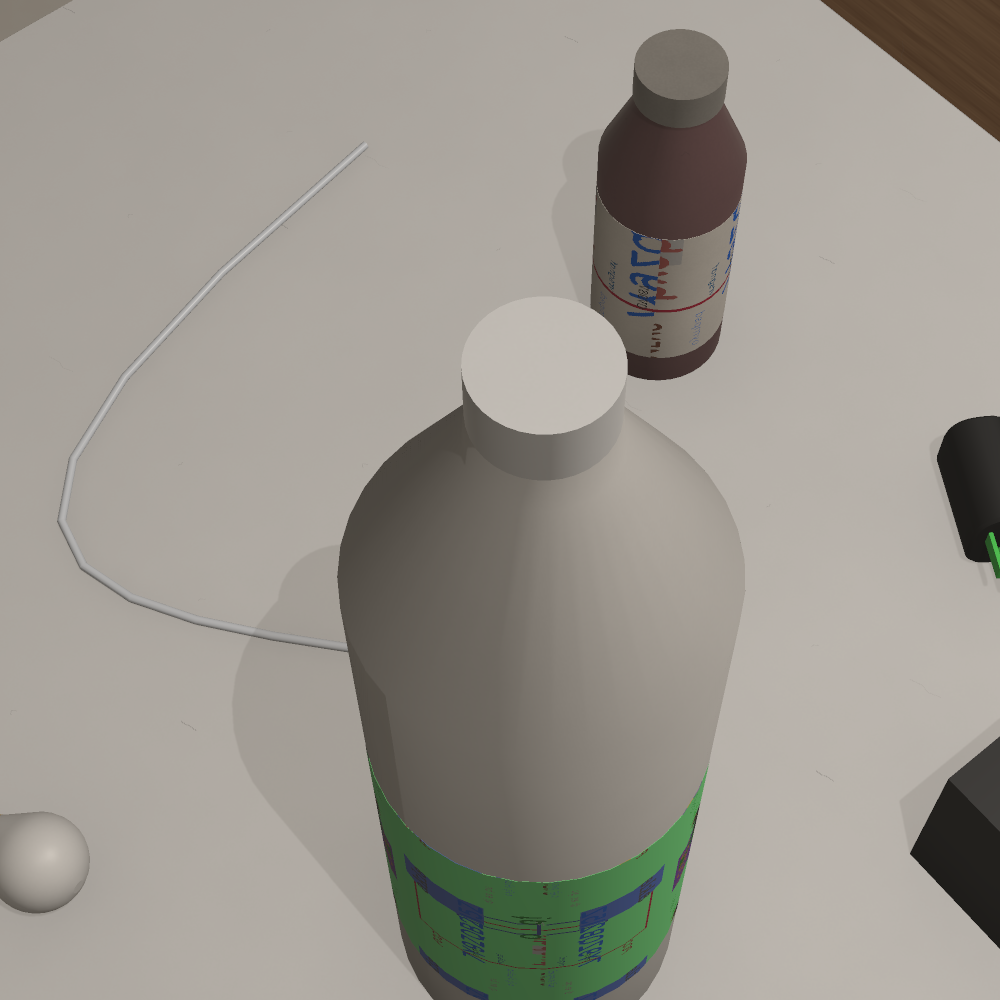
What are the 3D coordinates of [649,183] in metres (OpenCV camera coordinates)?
(0.049, -0.104, 0.622)

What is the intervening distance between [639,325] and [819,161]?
0.134m

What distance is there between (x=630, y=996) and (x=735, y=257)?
0.298 meters

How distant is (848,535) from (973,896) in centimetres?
14.1

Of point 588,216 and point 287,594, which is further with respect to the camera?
point 588,216

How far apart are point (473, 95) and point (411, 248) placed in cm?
8.2

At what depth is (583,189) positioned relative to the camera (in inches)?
29.84

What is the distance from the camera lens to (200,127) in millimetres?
776

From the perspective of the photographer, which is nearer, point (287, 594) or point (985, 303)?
point (287, 594)

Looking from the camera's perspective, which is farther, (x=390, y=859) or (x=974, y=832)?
(x=974, y=832)

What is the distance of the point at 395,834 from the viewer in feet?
1.581

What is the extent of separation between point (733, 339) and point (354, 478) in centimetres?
15.4

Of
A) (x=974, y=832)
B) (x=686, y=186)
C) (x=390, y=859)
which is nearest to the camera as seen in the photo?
(x=390, y=859)

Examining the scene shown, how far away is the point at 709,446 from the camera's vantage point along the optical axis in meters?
0.697

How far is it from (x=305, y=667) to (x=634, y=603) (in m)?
0.298

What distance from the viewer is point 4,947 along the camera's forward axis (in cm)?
60.7

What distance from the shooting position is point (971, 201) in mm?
753

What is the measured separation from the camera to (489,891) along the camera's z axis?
0.466 meters

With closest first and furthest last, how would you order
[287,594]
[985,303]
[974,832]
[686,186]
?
1. [974,832]
2. [686,186]
3. [287,594]
4. [985,303]

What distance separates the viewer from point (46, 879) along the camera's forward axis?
0.589m

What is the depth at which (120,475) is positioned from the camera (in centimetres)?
69.4

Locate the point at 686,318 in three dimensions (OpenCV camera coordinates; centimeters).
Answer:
(6.7, -6.5, 68.0)

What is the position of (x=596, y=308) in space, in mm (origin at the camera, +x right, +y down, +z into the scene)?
(36, -70, 699)
